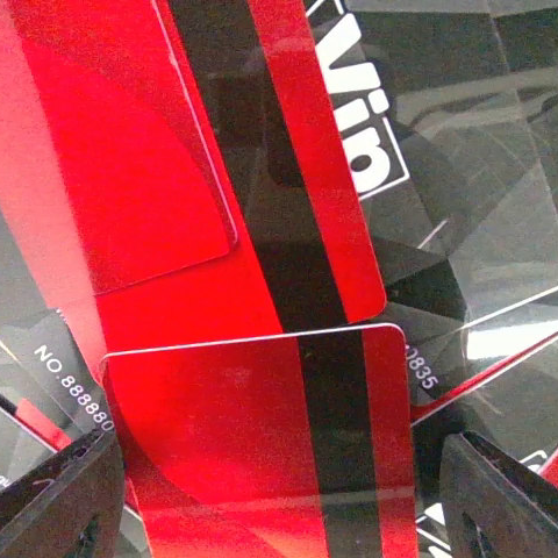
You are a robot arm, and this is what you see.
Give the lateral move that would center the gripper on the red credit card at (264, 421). left 0.4 cm
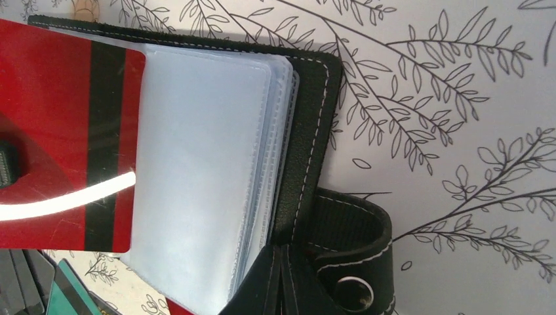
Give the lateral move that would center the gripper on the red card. left 7.4 cm
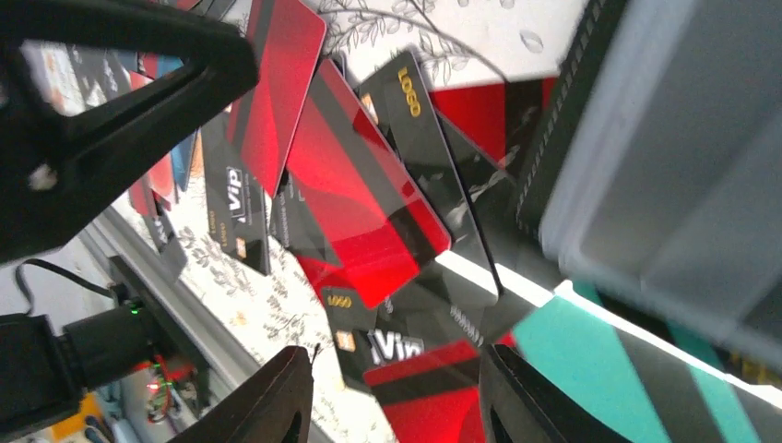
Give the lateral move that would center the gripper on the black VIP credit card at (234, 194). left 9.6 cm
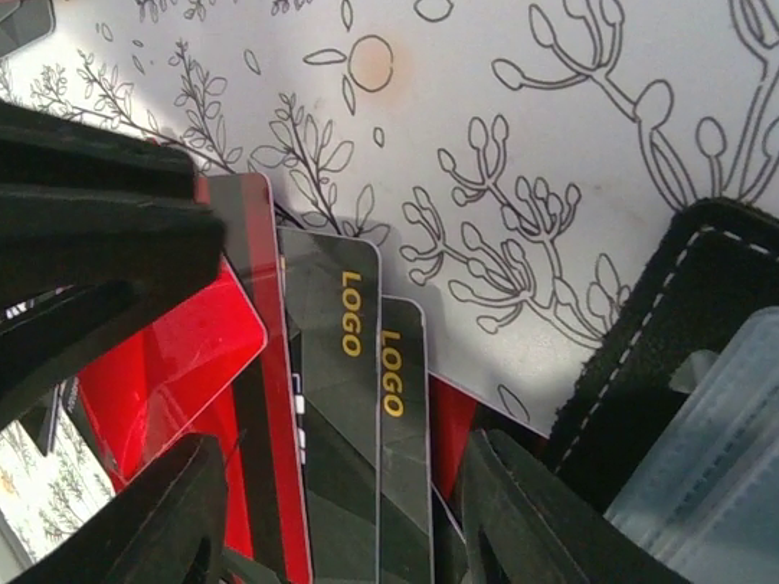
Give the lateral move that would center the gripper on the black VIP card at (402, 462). right 0.9 cm
